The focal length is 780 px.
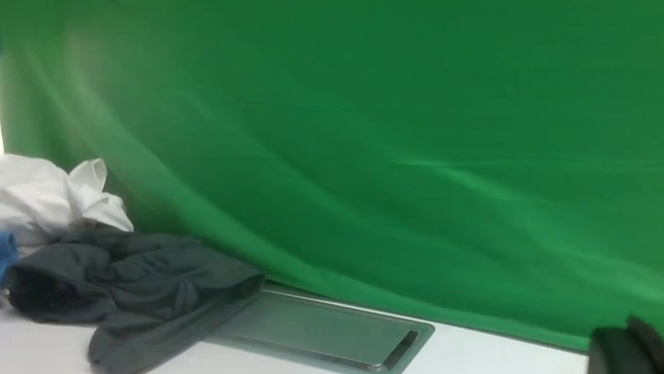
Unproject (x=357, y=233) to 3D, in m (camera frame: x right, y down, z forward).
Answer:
(0.028, 0.050, 0.844)

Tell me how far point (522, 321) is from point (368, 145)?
0.782ft

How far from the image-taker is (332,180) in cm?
84.4

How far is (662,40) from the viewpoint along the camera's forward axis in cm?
63.1

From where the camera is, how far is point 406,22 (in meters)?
0.749

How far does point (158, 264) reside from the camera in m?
0.870

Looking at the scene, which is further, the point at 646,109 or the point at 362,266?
the point at 362,266

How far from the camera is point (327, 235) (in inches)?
34.05

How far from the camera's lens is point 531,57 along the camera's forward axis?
0.695m

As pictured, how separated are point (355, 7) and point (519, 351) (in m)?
0.375

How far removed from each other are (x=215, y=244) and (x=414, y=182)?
0.268 metres

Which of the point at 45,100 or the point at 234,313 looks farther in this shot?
the point at 45,100

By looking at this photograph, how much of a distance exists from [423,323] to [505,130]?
0.223 m

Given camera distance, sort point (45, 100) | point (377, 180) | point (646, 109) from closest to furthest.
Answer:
point (646, 109), point (377, 180), point (45, 100)

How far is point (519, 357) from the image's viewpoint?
28.96 inches

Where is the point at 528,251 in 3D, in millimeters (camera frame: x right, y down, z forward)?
(192, 63, 747)

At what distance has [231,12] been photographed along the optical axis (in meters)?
0.852

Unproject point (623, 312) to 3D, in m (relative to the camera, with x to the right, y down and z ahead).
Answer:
(0.272, 0.118, 0.710)

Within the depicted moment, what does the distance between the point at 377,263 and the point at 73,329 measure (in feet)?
1.069

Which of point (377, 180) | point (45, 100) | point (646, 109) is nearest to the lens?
point (646, 109)

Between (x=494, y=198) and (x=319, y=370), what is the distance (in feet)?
0.769

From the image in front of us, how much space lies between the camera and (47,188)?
0.922 metres

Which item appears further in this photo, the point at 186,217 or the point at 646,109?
the point at 186,217
